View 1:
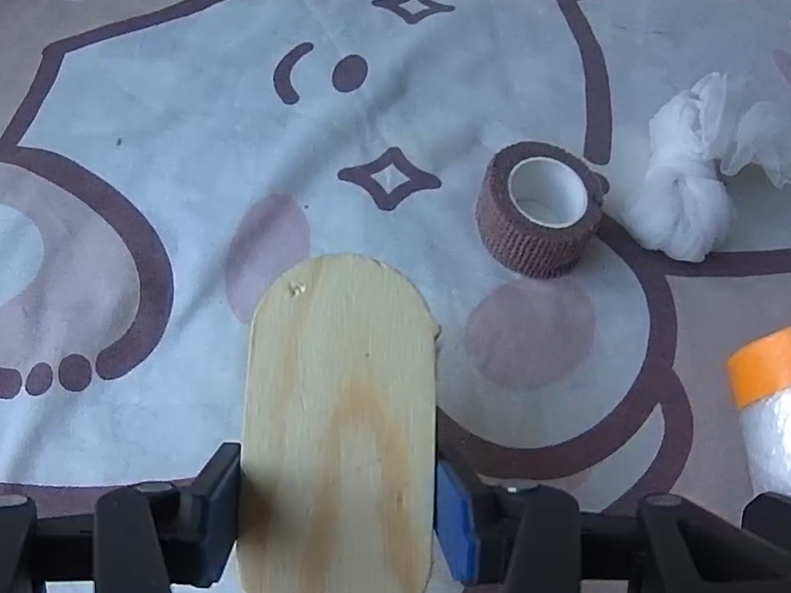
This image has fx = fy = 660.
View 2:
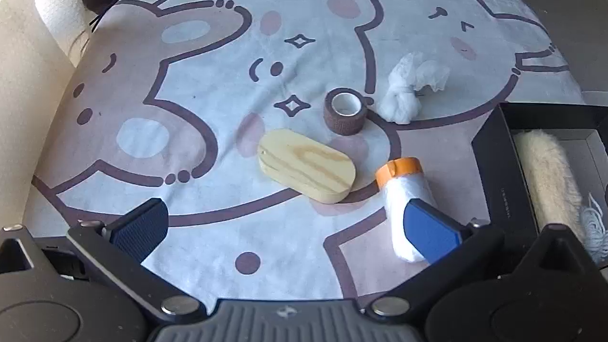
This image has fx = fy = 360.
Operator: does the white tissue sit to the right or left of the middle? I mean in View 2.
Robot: right
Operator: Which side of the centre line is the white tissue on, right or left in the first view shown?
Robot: right
